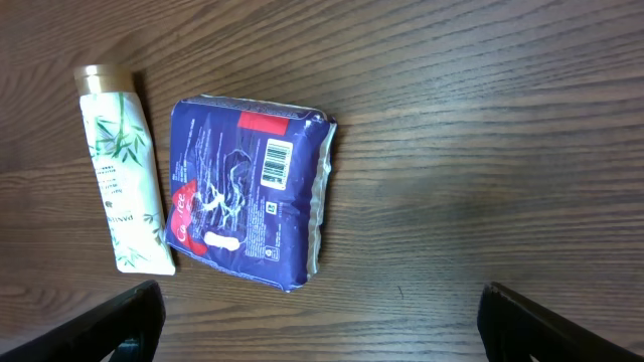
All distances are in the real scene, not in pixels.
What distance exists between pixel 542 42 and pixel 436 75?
6.7 centimetres

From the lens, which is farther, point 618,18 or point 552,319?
point 618,18

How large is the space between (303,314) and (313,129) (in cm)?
17.3

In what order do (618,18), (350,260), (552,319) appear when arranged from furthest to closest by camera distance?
(350,260)
(618,18)
(552,319)

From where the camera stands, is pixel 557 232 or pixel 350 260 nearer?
pixel 557 232

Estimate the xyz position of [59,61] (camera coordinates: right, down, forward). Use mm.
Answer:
(-306, -139, 381)

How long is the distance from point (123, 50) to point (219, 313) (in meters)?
0.293

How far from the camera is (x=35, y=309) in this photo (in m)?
0.456

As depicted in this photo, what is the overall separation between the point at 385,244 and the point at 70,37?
41.4cm

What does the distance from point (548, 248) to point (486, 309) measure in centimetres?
16.8

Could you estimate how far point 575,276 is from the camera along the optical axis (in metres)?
0.215

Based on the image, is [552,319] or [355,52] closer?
[552,319]

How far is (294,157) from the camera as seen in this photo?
22.1 cm

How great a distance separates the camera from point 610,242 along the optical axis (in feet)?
0.676

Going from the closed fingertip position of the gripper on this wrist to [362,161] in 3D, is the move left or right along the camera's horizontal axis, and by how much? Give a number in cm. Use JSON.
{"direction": "right", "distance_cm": 3.5}

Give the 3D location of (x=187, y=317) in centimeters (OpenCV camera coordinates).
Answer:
(-14.1, 14.8, 34.9)

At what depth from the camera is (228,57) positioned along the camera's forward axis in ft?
0.967

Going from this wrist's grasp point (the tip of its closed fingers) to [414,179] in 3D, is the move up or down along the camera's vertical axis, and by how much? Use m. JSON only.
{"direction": "up", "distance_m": 0.035}

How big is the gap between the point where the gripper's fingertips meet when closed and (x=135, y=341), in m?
0.049

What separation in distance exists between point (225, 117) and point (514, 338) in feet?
0.694

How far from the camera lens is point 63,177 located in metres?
0.401

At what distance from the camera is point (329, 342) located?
0.288 m

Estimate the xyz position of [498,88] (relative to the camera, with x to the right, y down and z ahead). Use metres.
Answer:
(0.122, -0.061, 0.220)

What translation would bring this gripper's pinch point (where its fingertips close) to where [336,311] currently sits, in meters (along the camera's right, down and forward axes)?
(0.015, 0.080, 0.188)

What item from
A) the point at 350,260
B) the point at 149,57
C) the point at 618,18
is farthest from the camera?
the point at 149,57

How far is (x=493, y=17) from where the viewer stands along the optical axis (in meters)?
0.216

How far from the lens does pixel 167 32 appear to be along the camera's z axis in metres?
0.318
